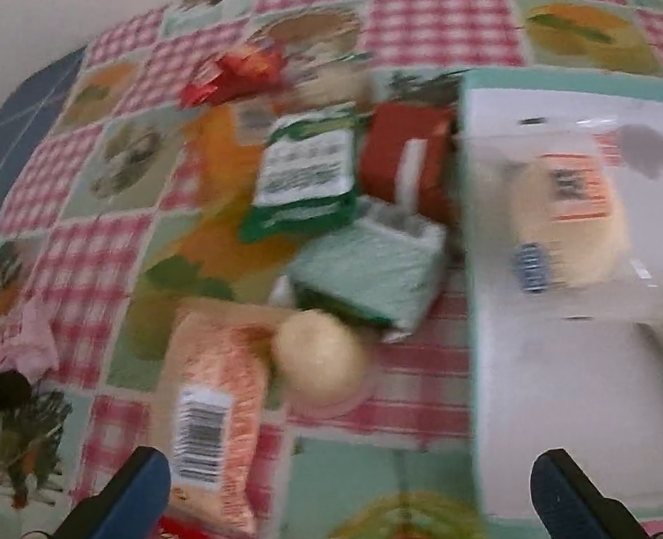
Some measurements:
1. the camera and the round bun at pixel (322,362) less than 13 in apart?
Yep.
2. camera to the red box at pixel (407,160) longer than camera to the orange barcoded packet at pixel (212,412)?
Yep.
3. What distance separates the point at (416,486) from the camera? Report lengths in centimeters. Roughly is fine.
15 cm.
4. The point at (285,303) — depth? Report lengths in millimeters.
196 mm.
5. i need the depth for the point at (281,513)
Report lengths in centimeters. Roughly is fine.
16 cm.
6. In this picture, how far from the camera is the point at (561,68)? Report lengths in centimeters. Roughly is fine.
25 cm.
